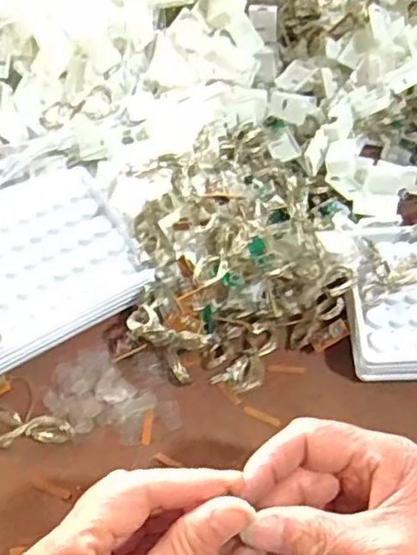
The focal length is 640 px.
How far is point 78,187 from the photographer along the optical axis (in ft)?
1.355

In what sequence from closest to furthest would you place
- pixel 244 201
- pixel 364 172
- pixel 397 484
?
pixel 397 484, pixel 244 201, pixel 364 172

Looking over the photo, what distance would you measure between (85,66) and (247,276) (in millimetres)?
194

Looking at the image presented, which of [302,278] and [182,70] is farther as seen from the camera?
[182,70]

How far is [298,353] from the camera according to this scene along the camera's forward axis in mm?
380

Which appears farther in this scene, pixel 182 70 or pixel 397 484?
pixel 182 70

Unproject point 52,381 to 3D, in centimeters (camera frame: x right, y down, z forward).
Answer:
(-8.9, 5.9, 36.4)

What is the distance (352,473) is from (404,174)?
24.3 centimetres

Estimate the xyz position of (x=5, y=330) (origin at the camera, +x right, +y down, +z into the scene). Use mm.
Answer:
(-110, 29, 350)

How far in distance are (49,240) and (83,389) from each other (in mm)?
92

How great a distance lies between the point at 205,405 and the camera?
0.359 meters

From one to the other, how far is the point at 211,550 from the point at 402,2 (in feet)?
1.454

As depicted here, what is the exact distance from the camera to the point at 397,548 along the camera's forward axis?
0.228m

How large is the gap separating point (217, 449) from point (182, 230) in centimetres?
12.7

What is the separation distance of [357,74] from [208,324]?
23.5 cm

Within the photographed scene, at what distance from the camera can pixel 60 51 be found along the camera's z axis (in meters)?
0.458

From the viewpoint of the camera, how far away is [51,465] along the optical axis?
0.336 m

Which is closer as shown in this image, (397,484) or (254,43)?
(397,484)

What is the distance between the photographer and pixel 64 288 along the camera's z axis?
0.372m

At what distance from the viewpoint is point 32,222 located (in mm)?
393

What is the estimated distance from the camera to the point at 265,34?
0.469 meters

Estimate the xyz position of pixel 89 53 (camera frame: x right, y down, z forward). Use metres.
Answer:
(-0.082, -0.153, 0.456)

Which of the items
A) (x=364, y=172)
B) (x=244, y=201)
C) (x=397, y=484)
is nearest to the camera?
(x=397, y=484)
